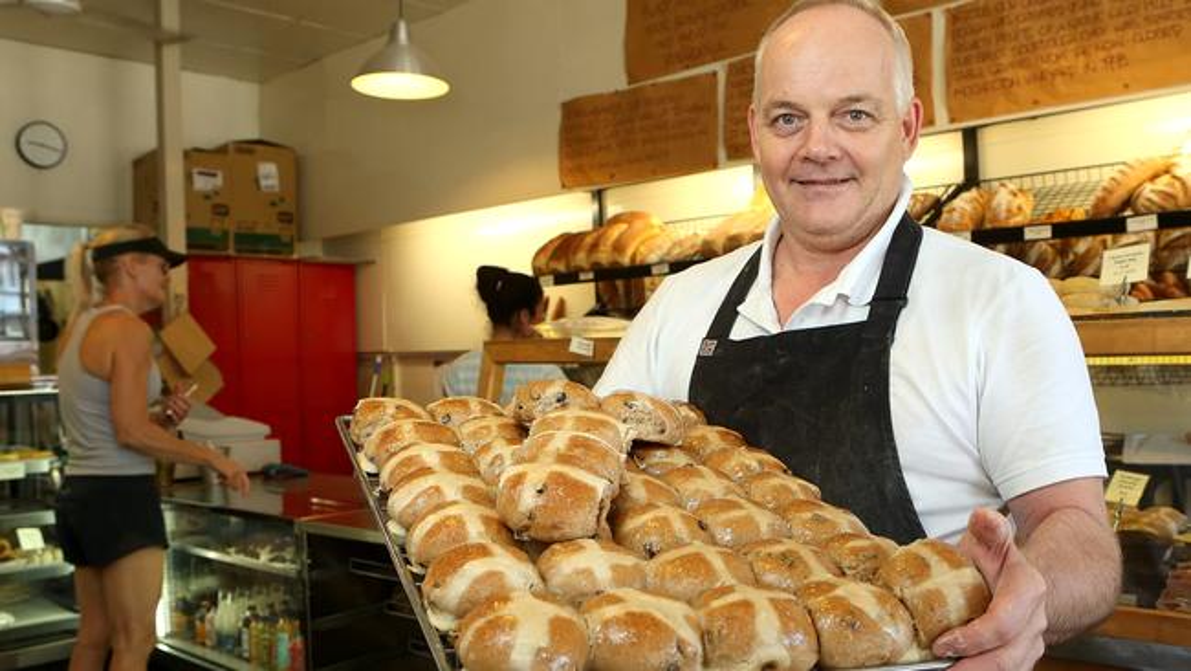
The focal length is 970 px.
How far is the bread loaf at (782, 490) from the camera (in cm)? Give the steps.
Opposite edges: (749, 499), (817, 487)
Physical size ≈ 8.4 cm
Size in pixels = √((817 - 749)² + (499 - 487)²) = 69 px
Depth = focal length · physical size / size in pixels = 970 · 8.4 / 69 = 118.1 cm
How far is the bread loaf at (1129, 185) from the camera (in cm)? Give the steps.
Opposite edges: (1089, 217), (1162, 157)
Physical size ≈ 26.7 cm
Size in pixels = √((1162 - 1089)² + (217 - 157)²) = 94 px
Depth = focal length · physical size / size in pixels = 970 · 26.7 / 94 = 275.5 cm
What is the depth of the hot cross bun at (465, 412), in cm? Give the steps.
Opposite edges: (426, 407), (504, 413)
Physical size ≈ 12.0 cm
Size in pixels = √((504 - 426)² + (413 - 407)²) = 78 px
Depth = focal length · physical size / size in pixels = 970 · 12.0 / 78 = 149.2 cm
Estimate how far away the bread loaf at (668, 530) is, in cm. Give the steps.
Opposite edges: (614, 539), (699, 521)
Physical size ≈ 9.5 cm
Size in pixels = √((699 - 614)² + (539 - 521)²) = 87 px
Depth = focal length · physical size / size in pixels = 970 · 9.5 / 87 = 105.9 cm
